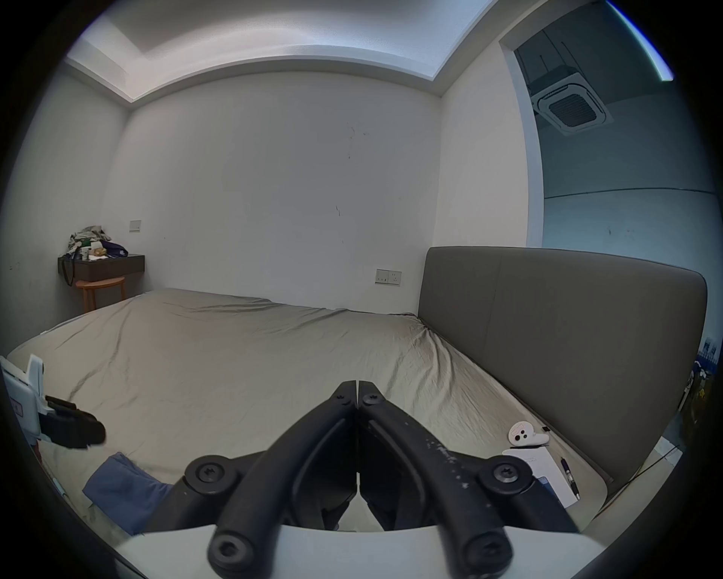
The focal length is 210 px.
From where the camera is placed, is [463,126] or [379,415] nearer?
[379,415]

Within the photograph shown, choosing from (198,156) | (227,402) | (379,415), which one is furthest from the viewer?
(198,156)

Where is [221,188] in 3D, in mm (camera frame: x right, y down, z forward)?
(-991, -718, 1193)

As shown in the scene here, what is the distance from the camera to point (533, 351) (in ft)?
1.663

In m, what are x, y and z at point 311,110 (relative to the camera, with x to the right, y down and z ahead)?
(-0.363, -1.301, 1.166)

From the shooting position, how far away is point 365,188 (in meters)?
1.327

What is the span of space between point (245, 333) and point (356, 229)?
925 millimetres

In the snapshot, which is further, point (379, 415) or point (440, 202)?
point (440, 202)

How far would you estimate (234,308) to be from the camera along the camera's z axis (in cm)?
109.1

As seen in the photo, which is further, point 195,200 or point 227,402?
point 195,200

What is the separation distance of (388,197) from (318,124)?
29.13 inches

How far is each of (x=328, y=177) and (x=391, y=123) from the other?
25.56 inches

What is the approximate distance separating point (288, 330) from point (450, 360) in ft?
2.423

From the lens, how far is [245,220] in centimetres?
126.4

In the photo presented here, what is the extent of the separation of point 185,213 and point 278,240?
2.708 feet

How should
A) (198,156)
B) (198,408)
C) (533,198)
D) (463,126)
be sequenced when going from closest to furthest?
(198,408) < (533,198) < (463,126) < (198,156)

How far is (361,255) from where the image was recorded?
55.25 inches

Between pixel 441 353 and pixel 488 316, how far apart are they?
27.6 cm

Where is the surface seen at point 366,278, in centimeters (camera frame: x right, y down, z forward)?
(3.3, -7.7, 143.5)

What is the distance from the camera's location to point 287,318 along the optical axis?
43.71 inches

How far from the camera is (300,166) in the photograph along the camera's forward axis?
1.247 meters

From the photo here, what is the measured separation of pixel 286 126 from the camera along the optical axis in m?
1.170

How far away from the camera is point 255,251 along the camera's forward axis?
1311 mm
